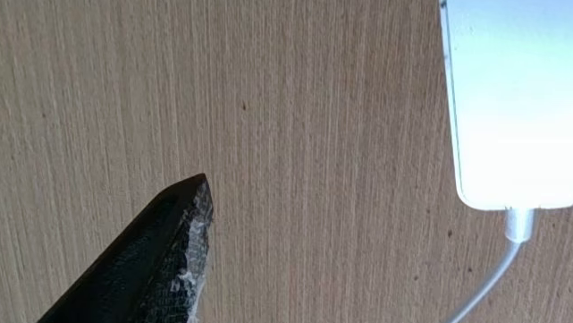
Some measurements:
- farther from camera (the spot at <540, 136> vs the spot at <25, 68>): The spot at <25, 68>
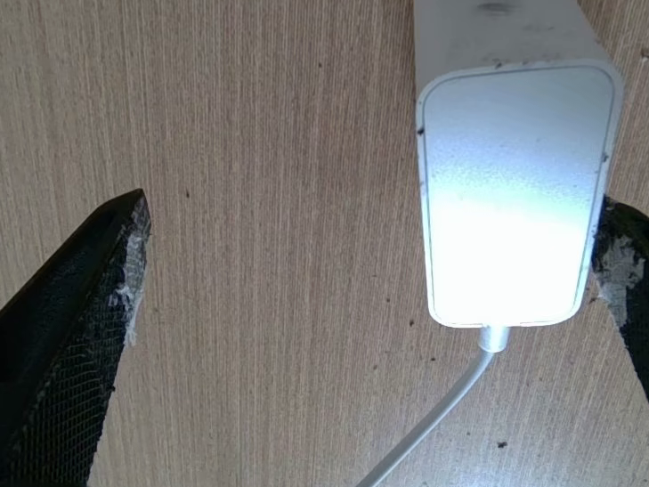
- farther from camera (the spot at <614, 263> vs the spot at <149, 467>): The spot at <149, 467>
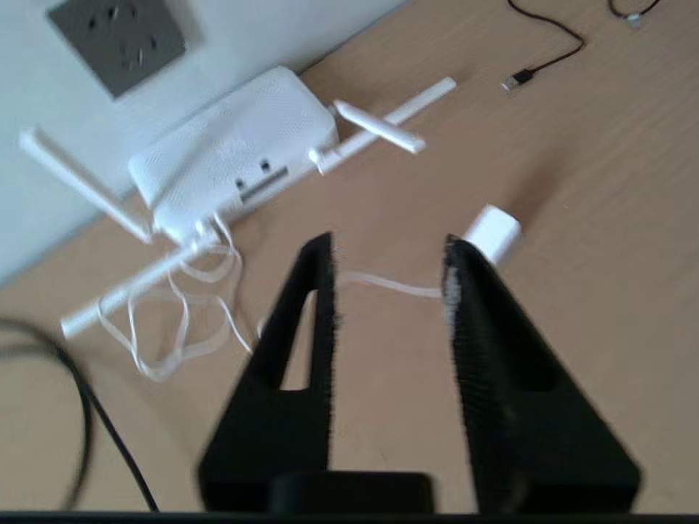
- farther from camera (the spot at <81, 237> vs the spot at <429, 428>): The spot at <81, 237>
